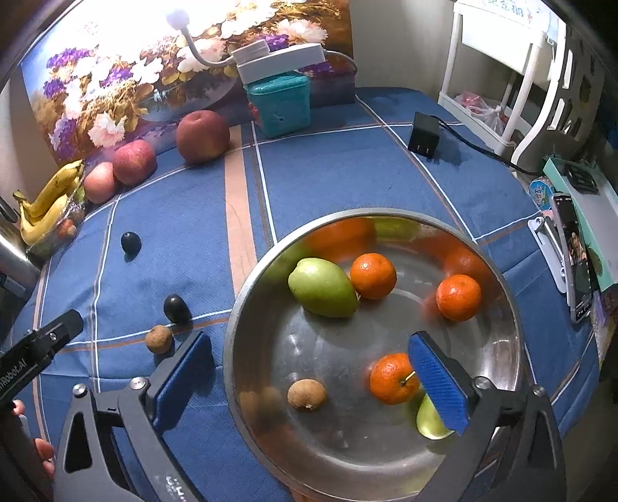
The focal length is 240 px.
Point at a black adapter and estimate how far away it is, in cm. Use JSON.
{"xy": [425, 129], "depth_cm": 23.9}
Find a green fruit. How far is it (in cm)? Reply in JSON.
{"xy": [320, 286], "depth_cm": 16.1}
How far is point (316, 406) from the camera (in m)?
0.137
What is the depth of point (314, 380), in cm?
15.0
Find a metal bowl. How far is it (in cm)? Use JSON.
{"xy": [357, 448], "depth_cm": 13.4}
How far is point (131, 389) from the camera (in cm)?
5.8
